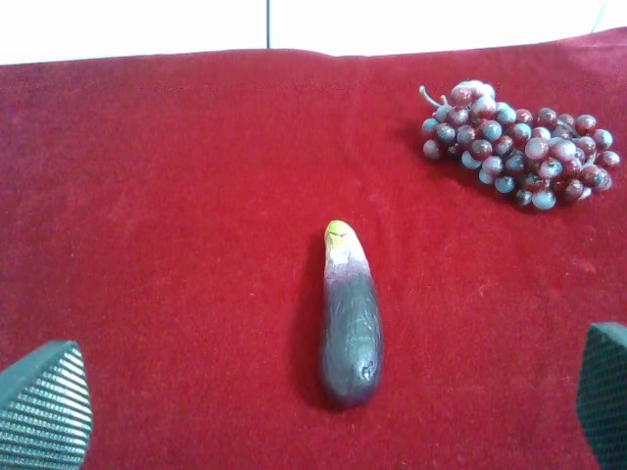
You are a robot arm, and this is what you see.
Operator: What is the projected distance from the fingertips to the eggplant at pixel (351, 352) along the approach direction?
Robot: Roughly 222 mm ahead of the tips.
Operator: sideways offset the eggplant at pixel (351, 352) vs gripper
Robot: Around 21 mm right.
